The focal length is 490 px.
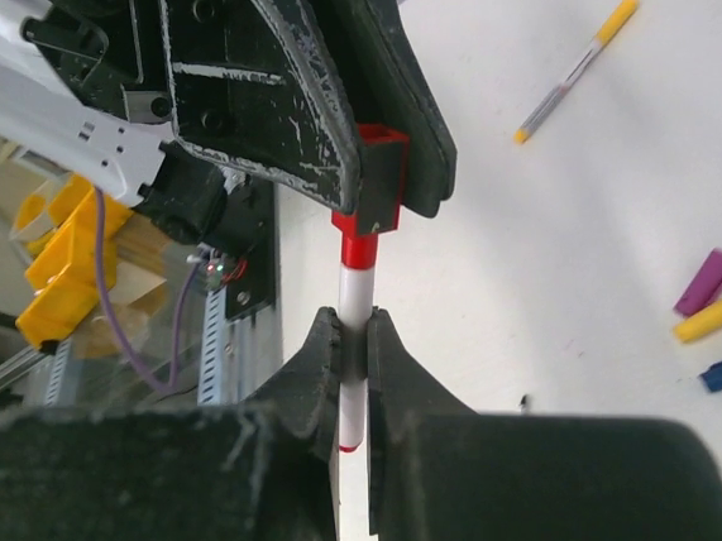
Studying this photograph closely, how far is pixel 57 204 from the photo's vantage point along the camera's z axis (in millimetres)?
830

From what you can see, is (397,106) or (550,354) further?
(550,354)

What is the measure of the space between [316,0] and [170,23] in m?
0.04

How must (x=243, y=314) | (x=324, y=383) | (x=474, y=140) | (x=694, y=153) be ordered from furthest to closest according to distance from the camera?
(x=243, y=314) → (x=474, y=140) → (x=694, y=153) → (x=324, y=383)

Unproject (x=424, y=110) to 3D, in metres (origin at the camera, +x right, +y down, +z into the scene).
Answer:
(0.013, -0.034, 0.104)

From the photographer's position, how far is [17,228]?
7.747ft

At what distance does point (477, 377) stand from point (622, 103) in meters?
0.23

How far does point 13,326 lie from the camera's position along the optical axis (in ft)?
8.00

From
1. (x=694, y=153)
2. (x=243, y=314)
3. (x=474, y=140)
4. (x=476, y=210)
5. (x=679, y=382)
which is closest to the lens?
(x=679, y=382)

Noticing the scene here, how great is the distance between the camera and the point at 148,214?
1.553 ft

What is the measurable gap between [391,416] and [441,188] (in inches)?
2.08

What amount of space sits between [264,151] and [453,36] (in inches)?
17.75

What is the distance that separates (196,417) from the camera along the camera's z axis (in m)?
0.03

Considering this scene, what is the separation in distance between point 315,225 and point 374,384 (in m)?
0.43

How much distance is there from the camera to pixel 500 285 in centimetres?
35.9

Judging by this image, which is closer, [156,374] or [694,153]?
[694,153]

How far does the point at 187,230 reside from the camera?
19.62 inches

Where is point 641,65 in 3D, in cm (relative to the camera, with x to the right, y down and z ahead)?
(20.8, -15.2, 35.8)

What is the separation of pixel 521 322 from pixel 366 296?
24.0cm

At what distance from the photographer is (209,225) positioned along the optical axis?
51.1 centimetres

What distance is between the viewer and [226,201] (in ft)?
1.74

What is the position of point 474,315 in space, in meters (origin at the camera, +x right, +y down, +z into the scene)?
(0.083, 0.033, 0.362)

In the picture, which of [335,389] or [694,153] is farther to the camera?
[694,153]
